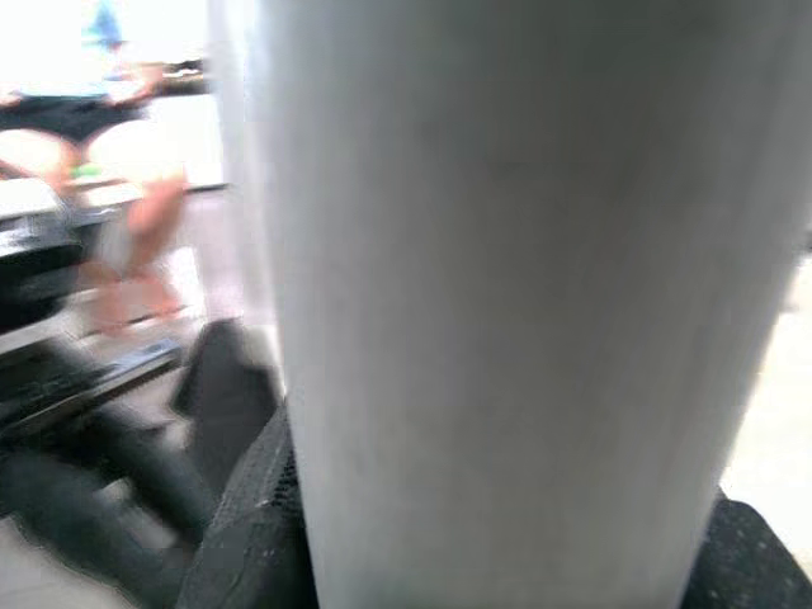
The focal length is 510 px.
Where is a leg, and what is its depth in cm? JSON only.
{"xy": [509, 292], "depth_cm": 4.6}
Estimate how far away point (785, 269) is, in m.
0.050
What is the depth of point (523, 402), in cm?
5.0
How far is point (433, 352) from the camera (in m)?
0.049
